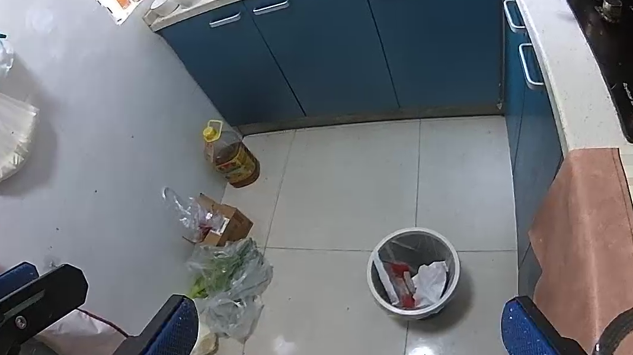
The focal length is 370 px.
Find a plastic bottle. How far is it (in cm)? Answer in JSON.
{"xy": [224, 148], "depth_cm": 144.0}
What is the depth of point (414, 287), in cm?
102.5
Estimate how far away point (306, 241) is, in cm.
135.0
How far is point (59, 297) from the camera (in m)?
0.11
